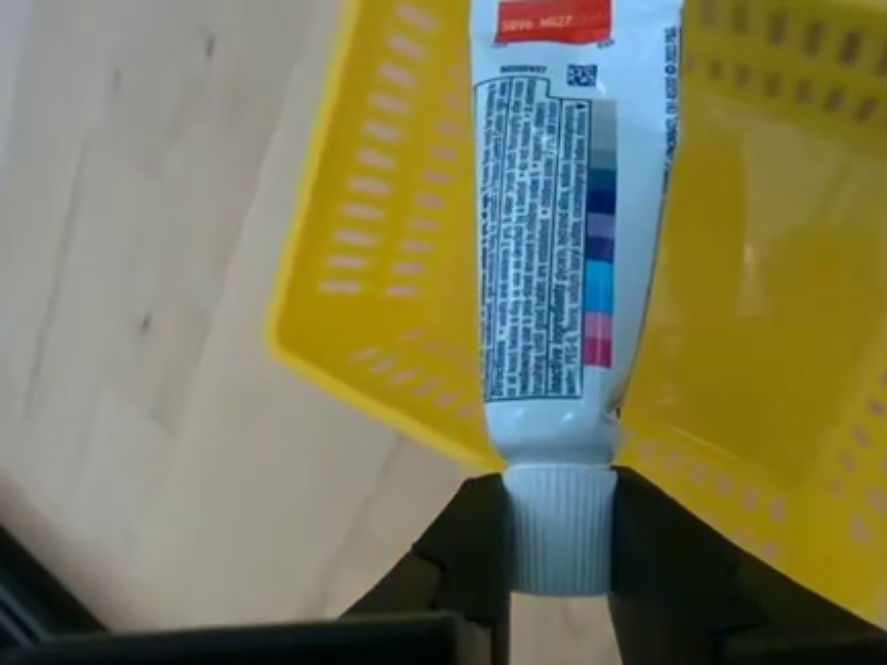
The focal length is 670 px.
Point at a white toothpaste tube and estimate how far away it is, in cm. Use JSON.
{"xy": [575, 58], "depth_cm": 9.2}
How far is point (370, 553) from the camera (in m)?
0.246
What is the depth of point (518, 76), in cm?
9.3
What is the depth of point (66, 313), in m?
0.297
